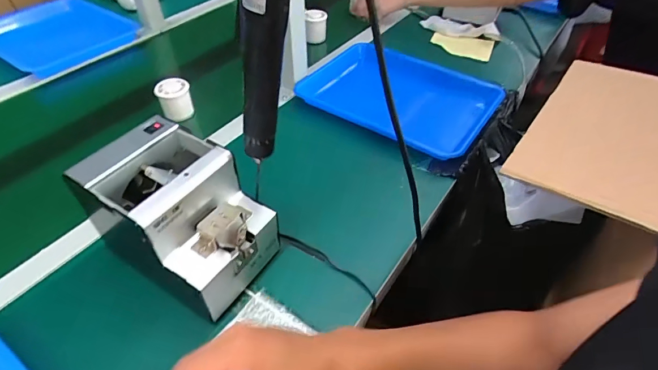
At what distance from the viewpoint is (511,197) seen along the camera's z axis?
0.720 metres

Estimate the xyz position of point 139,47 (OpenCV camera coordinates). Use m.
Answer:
(-0.492, -0.358, 1.021)

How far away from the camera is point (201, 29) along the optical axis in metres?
0.969

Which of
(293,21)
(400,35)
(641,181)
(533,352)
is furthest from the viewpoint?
(400,35)

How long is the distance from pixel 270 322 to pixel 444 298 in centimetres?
50.3

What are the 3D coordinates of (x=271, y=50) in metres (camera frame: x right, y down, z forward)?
(-0.050, -0.117, 0.341)

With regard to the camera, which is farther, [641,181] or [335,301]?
[641,181]

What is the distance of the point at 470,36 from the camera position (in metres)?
0.993

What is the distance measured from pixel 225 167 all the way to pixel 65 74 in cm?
84.8

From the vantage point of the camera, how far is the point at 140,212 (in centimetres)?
37.2

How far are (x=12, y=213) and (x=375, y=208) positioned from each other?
26.26 inches

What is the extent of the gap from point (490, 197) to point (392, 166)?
18.4cm

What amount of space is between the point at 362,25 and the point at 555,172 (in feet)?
2.485

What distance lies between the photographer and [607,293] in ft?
1.187

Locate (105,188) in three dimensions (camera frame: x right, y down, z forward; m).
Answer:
(-0.235, 0.004, 0.413)

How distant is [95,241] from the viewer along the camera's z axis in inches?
19.63

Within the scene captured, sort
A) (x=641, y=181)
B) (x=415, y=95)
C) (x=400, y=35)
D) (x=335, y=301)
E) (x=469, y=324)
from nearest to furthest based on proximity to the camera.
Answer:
(x=469, y=324), (x=335, y=301), (x=641, y=181), (x=415, y=95), (x=400, y=35)

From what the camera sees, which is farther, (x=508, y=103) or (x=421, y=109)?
(x=421, y=109)

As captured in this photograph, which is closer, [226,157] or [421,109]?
[226,157]

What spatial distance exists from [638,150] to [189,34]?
3.141 feet

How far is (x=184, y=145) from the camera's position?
1.561 feet

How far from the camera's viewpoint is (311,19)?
0.936 m

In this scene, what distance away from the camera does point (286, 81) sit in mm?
752
